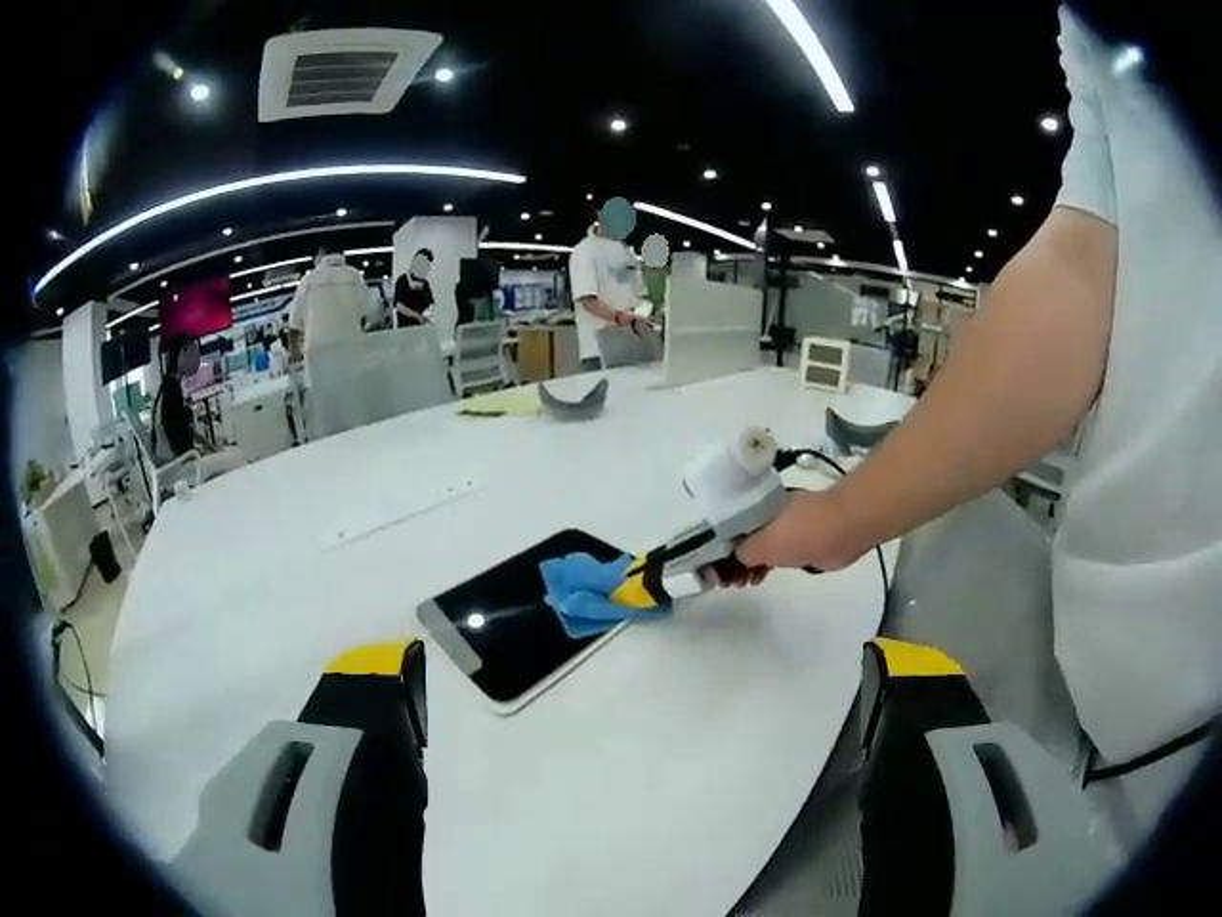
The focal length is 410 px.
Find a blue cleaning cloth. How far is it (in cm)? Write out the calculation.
Position in the image: (579, 583)
Edges: (597, 560), (614, 625)
Apparent size = sqrt((614 - 597)^2 + (625 - 560)^2) = 67 px
Real size: about 6.5 cm
Distance = focal length * real size / apparent size = 410 * 6.5 / 67 = 39.8 cm
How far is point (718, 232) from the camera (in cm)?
529.0
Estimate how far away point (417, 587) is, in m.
0.388
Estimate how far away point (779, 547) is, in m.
0.291
